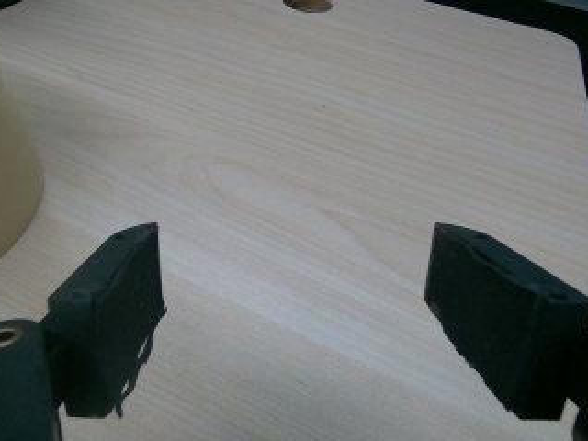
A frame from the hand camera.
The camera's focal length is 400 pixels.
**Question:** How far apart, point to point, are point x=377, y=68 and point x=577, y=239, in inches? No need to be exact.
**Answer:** Somewhere around 7 in.

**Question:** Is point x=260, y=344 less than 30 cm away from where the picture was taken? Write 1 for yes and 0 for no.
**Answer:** 1

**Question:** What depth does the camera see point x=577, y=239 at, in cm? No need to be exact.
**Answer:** Somewhere near 22 cm.

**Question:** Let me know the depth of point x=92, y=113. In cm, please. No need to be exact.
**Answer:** Roughly 24 cm.

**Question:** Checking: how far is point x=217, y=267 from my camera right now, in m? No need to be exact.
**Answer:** That's 0.18 m.

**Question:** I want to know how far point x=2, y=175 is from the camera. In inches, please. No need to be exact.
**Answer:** Roughly 6 in from the viewpoint.

